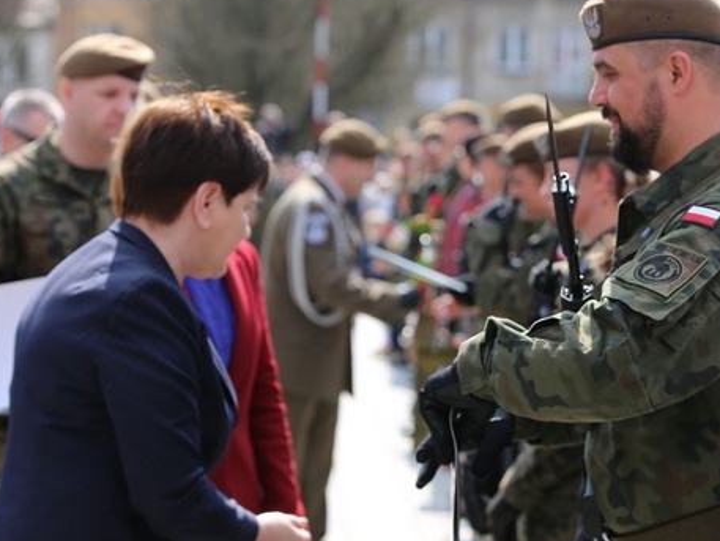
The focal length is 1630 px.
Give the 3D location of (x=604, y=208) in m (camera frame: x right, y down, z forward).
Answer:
(0.74, -0.19, 4.91)

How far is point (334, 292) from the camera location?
7.55m

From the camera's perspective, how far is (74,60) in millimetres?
5363

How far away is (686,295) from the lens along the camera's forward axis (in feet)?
9.54

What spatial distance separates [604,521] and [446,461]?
0.37 metres

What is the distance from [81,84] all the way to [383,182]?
60.4 feet

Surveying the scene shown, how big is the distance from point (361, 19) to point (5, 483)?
36.7 meters

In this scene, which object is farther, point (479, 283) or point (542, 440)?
point (479, 283)

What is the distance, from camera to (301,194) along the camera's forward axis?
7.70 meters

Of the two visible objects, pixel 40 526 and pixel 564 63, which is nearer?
pixel 40 526

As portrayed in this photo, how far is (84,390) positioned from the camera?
3161 mm

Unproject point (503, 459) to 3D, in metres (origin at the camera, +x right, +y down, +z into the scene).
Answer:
(0.44, 0.58, 4.97)

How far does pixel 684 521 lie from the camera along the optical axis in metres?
3.17

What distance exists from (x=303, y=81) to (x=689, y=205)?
3591cm

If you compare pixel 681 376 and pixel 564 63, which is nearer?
pixel 681 376

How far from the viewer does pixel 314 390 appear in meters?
7.60

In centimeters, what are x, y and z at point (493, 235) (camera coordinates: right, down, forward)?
(61, -16, 746)

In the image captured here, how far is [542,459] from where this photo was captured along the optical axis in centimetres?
455

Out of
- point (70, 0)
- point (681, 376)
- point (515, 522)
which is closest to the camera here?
point (681, 376)

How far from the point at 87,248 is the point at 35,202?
1922 millimetres

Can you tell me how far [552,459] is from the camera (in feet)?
14.9

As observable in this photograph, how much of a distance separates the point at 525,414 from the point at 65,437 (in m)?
0.89

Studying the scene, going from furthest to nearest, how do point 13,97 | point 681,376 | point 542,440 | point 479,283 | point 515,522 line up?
1. point 13,97
2. point 479,283
3. point 515,522
4. point 542,440
5. point 681,376
